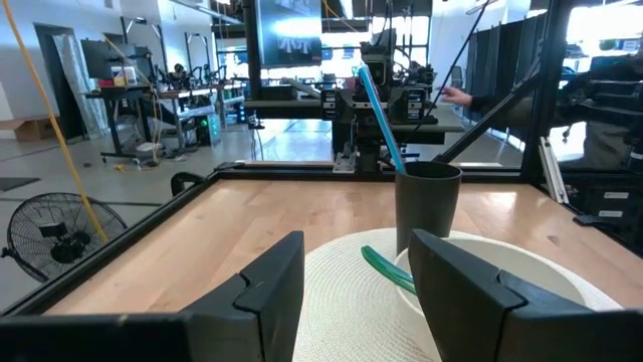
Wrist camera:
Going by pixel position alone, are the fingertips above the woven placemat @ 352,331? Yes.
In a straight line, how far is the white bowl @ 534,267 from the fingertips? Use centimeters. 28 cm away.
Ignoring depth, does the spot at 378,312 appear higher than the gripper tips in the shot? No.
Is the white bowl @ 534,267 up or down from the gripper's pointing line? Shift down.
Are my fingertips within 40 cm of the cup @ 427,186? yes
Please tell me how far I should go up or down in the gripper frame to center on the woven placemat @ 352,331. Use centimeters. Move 19 cm down.
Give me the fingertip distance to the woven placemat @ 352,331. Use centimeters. Approximately 24 cm.
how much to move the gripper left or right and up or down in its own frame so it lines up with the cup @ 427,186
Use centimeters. Go 10 cm right and 7 cm down.
